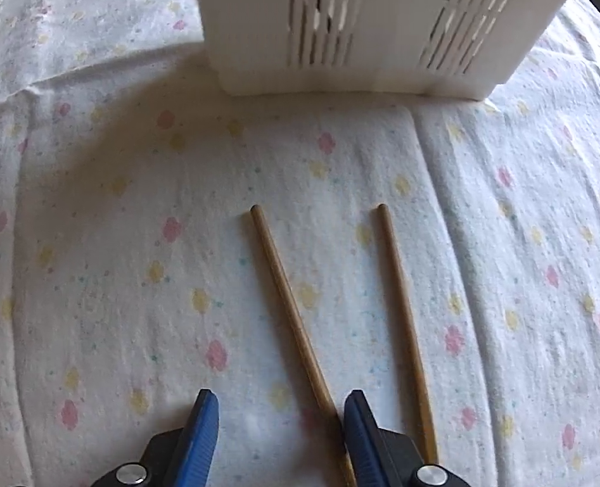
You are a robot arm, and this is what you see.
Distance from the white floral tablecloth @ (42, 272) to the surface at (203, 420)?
Approximately 91 mm.
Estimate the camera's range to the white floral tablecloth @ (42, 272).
131 mm from the camera.
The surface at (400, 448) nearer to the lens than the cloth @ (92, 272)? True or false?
True.
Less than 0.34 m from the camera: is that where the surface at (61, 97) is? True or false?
True.
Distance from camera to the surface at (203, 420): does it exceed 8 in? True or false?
False.
